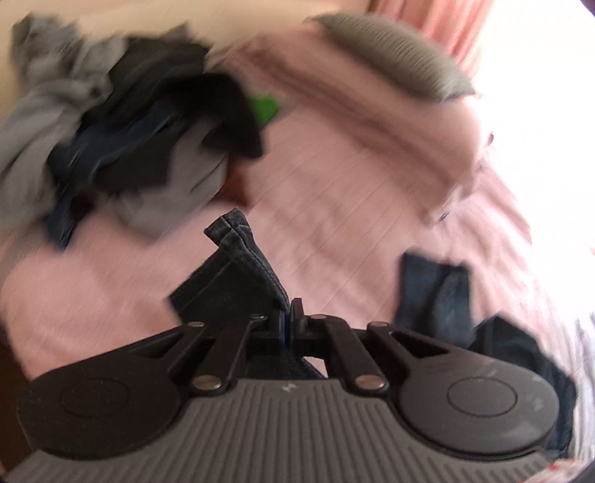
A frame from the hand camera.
What's the camera depth reading for pixel (498, 143)? Roughly is fine.
Answer:
~898 millimetres
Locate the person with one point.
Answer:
no person visible
Can the camera see the jeans right now? Yes or no?
Answer:
yes
In three-dimensional space, how far apart are the grey pillow at (394, 56) and pixel (346, 50)? Roughly is fine.
Answer:
~140 millimetres
Distance from camera: which is greater, pixel (258, 46) or pixel (159, 170)?
Answer:
pixel (258, 46)
